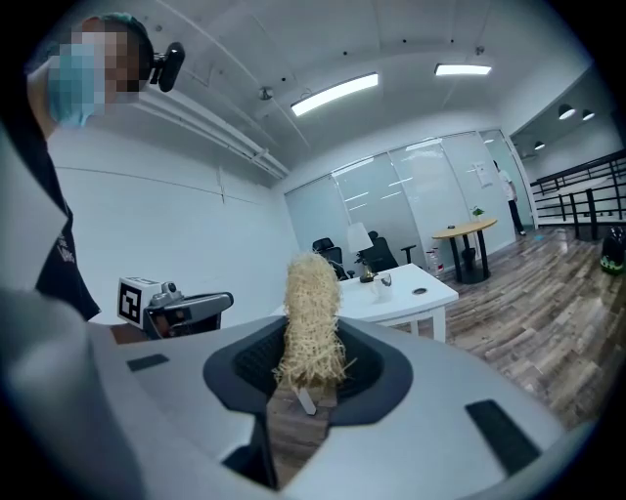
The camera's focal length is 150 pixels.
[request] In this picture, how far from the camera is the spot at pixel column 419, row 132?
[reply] 2.03 m
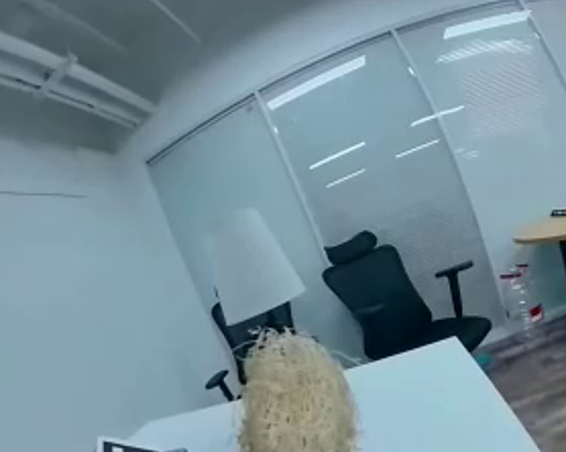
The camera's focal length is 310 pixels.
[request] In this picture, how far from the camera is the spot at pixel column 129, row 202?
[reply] 2.55 m
